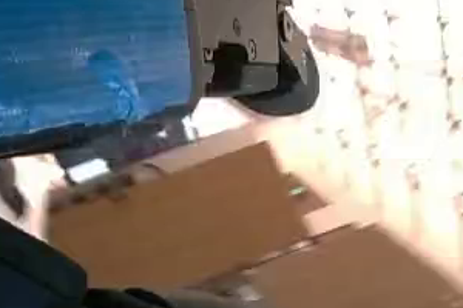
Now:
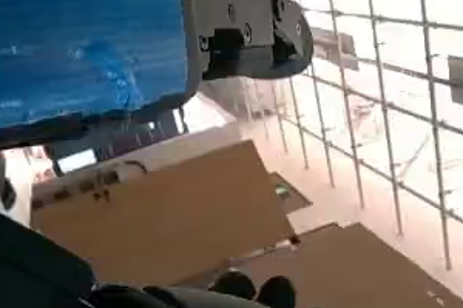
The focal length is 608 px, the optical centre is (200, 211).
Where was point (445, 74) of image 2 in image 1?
[461, 73]
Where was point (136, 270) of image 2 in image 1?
[151, 272]
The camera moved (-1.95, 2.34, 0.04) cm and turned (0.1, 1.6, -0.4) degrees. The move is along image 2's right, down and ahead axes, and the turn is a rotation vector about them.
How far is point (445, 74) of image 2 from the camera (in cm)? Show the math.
Match in image 1: (461, 73)
Lens distortion: small
Corrected for the turn = (461, 73) rotated by (-0.1, -1.6, 0.4) degrees = (442, 77)
Disparity in x = 442 - 445 = -3 px, too small to triangulate
Depth by eye ≈ 352.1 cm
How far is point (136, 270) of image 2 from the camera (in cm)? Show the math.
Match in image 1: (151, 272)
Lens distortion: small
Corrected for the turn = (151, 272) rotated by (-0.1, -1.6, 0.4) degrees = (133, 273)
Disparity in x = 133 - 136 = -3 px, too small to triangulate
Depth by eye ≈ 406.8 cm
